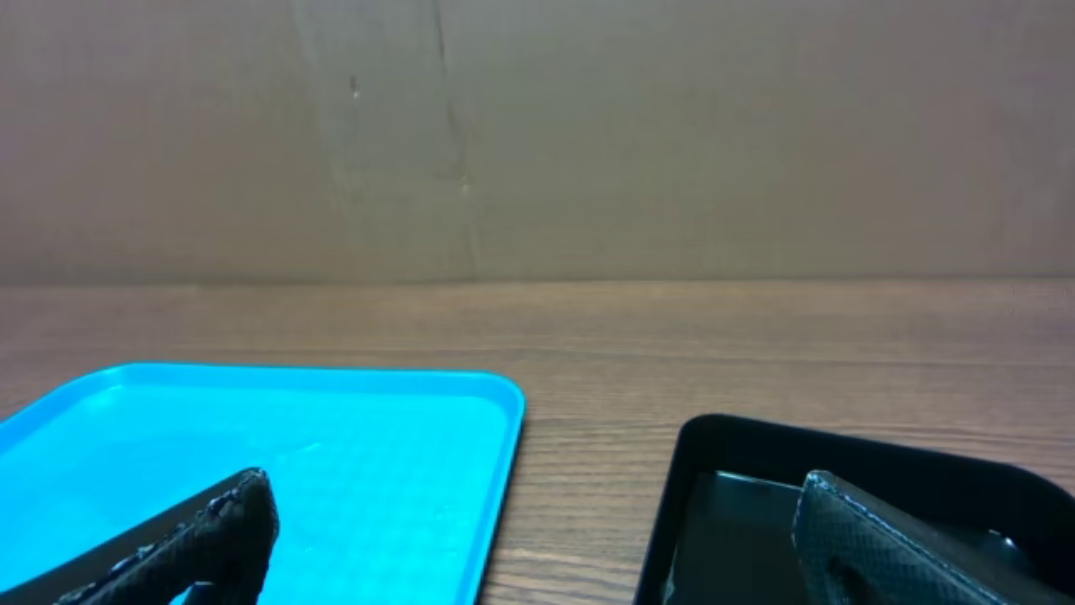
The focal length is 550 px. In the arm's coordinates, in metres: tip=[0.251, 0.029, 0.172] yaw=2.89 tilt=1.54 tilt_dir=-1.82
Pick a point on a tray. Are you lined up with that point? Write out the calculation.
Tray: at (382, 444)
Spot straight below the gripper: below the picture
Gap right in the picture ≈ -0.123 m
Gap up in the picture ≈ 0.236 m
Picture right, in the arm's axes = (cos(yaw), sin(yaw)) = (cos(2.89), sin(2.89)) = (-0.969, 0.249)
Picture up, in the arm's axes = (-sin(yaw), cos(yaw)) = (-0.249, -0.969)
Move = gap right × picture right + gap up × picture up = -0.123 × (-0.969, 0.249) + 0.236 × (-0.249, -0.969) = (0.060, -0.259) m
New position = tip + move = (0.251, 0.029) + (0.060, -0.259) = (0.311, -0.230) m
Distance to move = √(0.060² + (-0.259)²) = 0.266 m
Lined up (within 0.02 m)? 0.266 ≥ 0.02, so no
